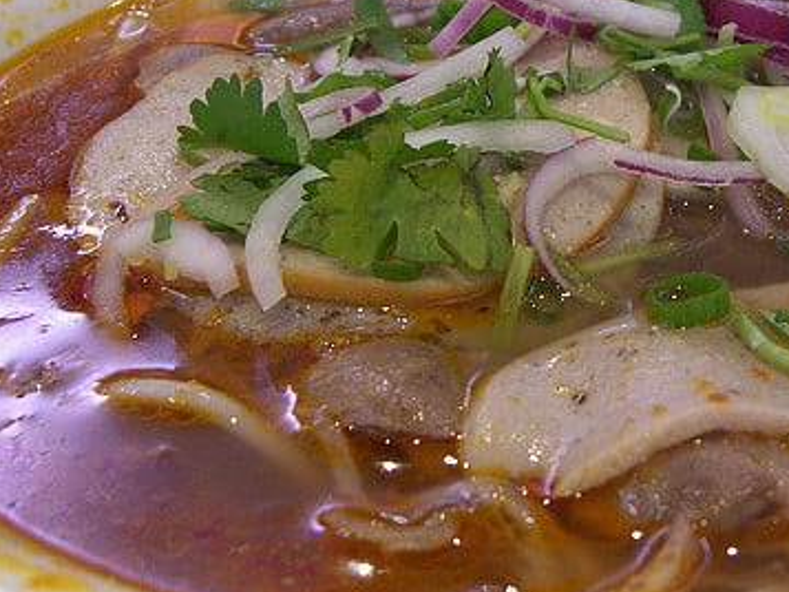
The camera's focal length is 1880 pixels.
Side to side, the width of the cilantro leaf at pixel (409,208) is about 0.029 meters.
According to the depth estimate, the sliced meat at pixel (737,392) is 0.254 meters from the camera.
